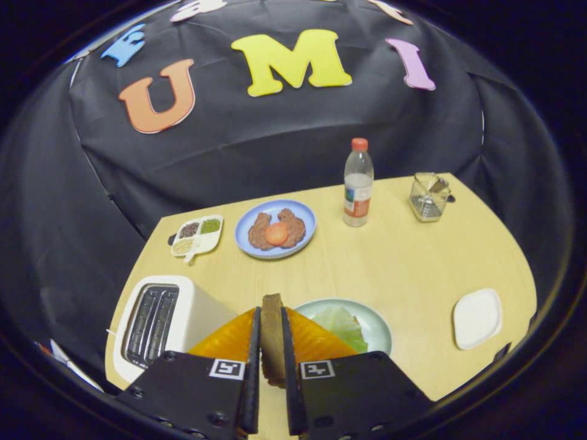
Q1. At what distance from the camera does the light wooden worktop near (406, 269) appear (inches)? Digits only.
A1. 14

Q2. Of the pale green round plate near (376, 324) and the white two-slot toaster near (164, 321), which is a longer way from the camera?
A2. pale green round plate

Q3. is the blue round plate near (276, 230) behind the light green leafy greens near (341, 325) depth-wise
Write 1 for yes and 0 for no.
A3. 1

Q4. I want to know how far the white two-slot toaster near (164, 321) is from the light green leafy greens near (341, 325). Answer in inches. Digits only.
A4. 10

Q5. what is distance of pixel (204, 313) to the camera
Answer in inches. Digits only.
A5. 8

